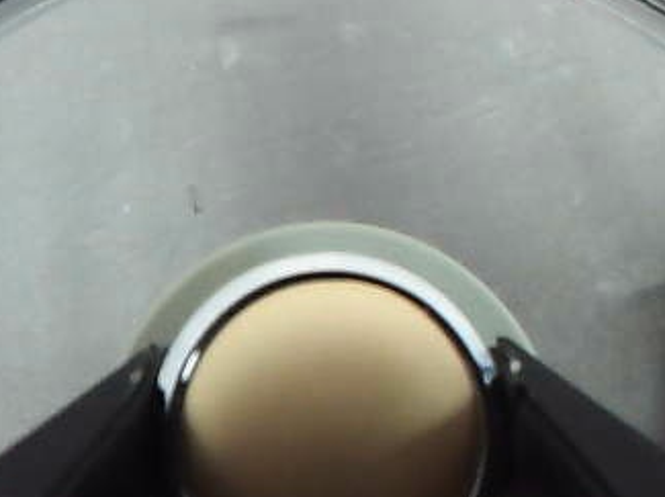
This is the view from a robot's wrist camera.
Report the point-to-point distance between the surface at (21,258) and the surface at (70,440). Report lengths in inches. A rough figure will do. Roughly 15 inches in a straight line.
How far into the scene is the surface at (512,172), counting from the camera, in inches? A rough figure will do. Its depth is about 18 inches.
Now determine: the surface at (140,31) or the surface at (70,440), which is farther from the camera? I'd go with the surface at (140,31).
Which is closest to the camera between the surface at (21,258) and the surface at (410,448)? The surface at (410,448) is nearer.
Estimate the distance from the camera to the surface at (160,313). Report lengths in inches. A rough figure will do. That's 5 inches.
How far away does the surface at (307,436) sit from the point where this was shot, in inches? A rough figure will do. Its depth is about 4 inches.
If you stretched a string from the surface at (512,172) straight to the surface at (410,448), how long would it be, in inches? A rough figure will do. approx 14 inches
